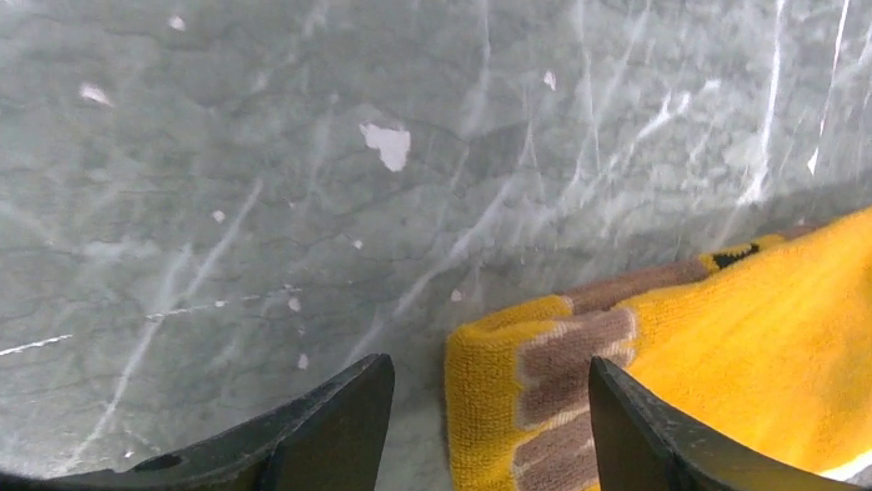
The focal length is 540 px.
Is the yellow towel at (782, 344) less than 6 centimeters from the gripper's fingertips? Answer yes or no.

No

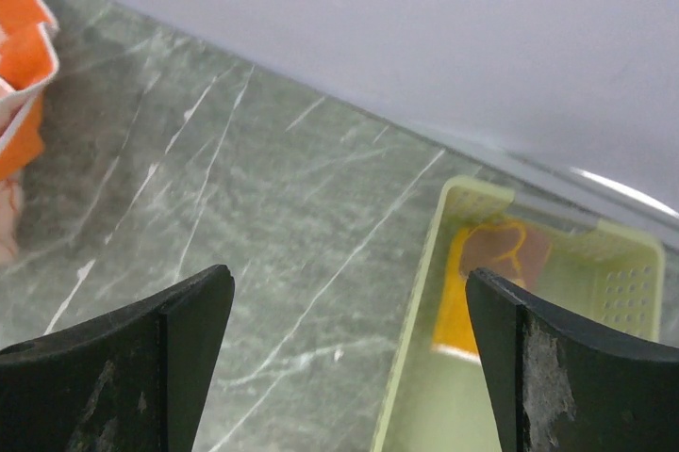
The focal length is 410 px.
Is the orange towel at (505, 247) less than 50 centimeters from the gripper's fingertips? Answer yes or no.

Yes

